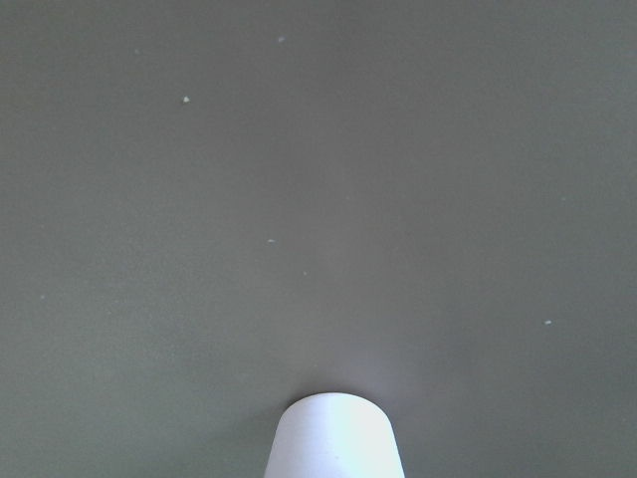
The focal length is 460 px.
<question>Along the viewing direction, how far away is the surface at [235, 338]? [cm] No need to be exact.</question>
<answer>It's 22cm away.</answer>
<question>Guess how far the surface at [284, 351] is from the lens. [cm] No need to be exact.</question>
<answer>Maybe 22cm.</answer>
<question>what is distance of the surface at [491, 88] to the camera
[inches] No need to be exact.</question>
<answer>About 6in.</answer>
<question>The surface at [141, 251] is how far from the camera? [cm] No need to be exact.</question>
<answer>The camera is 19cm from the surface at [141, 251].</answer>
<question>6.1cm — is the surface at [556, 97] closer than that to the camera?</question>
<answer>no</answer>
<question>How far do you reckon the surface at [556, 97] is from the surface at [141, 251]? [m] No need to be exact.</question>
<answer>Roughly 0.16m in a straight line.</answer>
